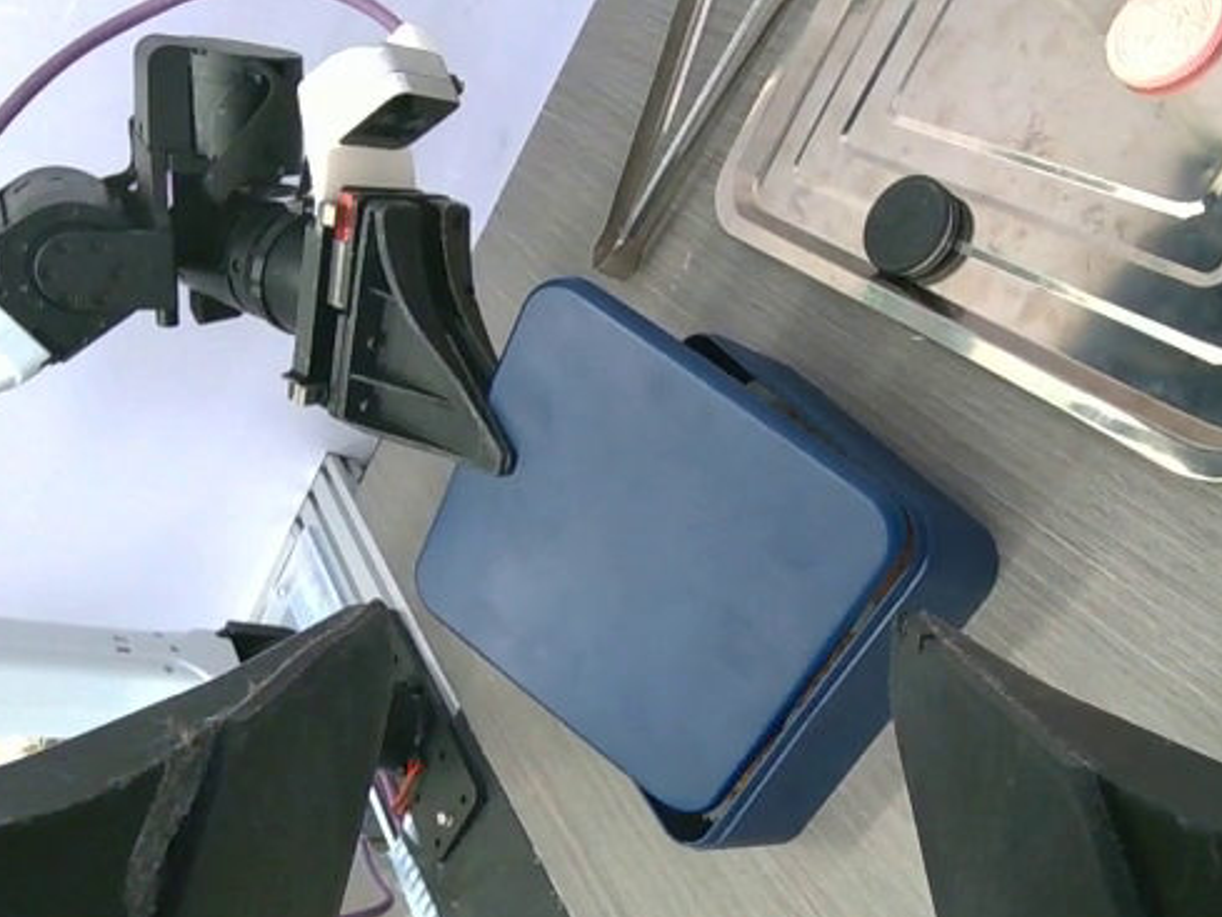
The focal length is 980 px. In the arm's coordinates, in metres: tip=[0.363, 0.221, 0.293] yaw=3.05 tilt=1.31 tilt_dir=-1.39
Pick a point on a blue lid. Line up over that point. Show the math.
Blue lid: at (678, 553)
Spot straight below the gripper: (1209, 748)
Gap right in the image: about -0.153 m
Gap up in the image: about 0.078 m
Image right, in the arm's axes = (cos(yaw), sin(yaw)) = (cos(3.05), sin(3.05)) = (-0.996, 0.091)
Image up, in the arm's axes = (-sin(yaw), cos(yaw)) = (-0.091, -0.996)
Move = gap right * image right + gap up * image up = -0.153 * (-0.996, 0.091) + 0.078 * (-0.091, -0.996) = (0.145, -0.092) m
Goal = tip + move = (0.363, 0.221) + (0.145, -0.092) = (0.508, 0.129) m
Distance to move = sqrt(0.145^2 + (-0.092)^2) = 0.172 m
Lined up before the move (within 0.02 m)? 0.172 >= 0.02, so no
